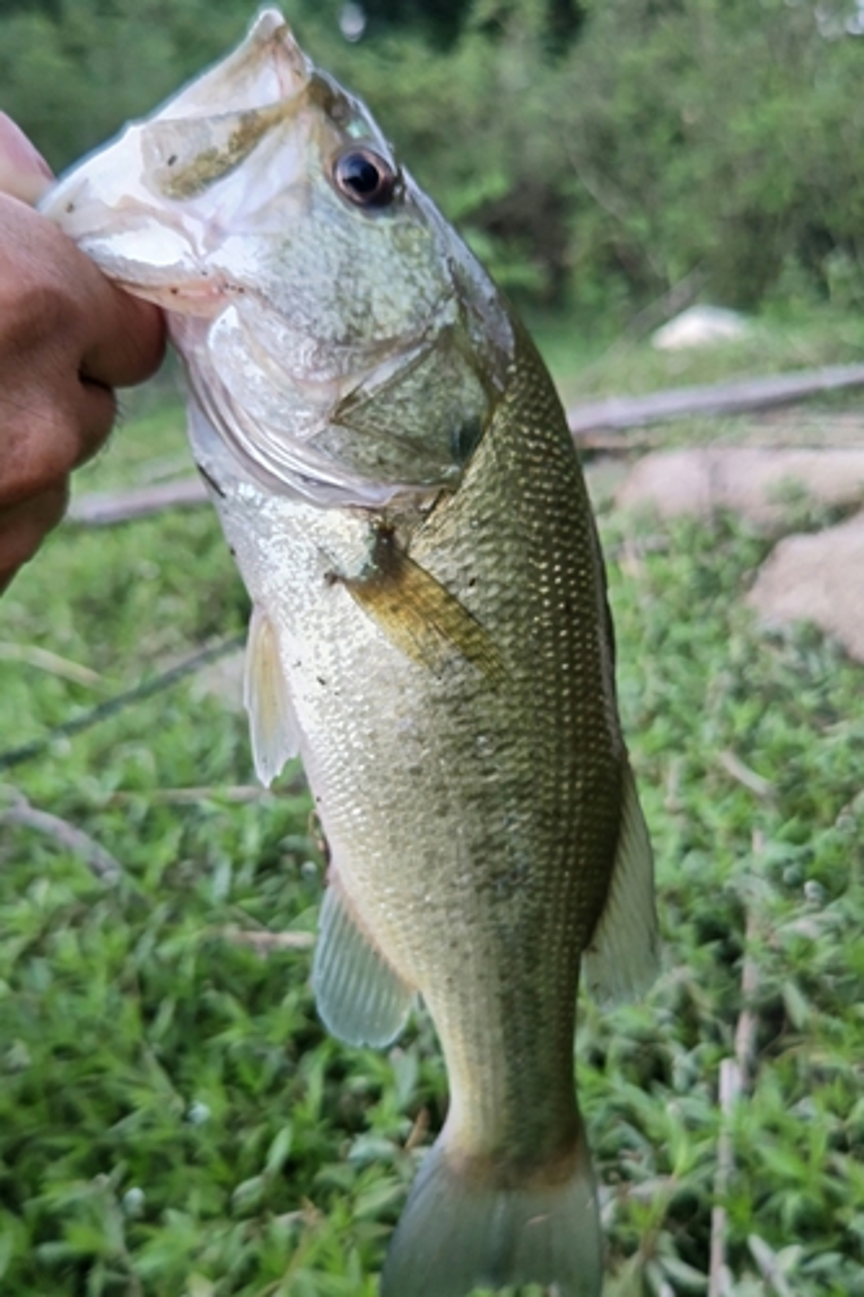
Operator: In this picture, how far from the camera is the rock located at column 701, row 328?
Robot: I'd estimate 321 centimetres.
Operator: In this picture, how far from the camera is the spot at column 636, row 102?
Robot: I'd estimate 409 centimetres.
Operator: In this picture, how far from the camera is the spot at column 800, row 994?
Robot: I'd estimate 80 centimetres.
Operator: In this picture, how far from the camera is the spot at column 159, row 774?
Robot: I'd estimate 106 centimetres.
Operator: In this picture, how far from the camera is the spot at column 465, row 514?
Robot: I'd estimate 55 centimetres.
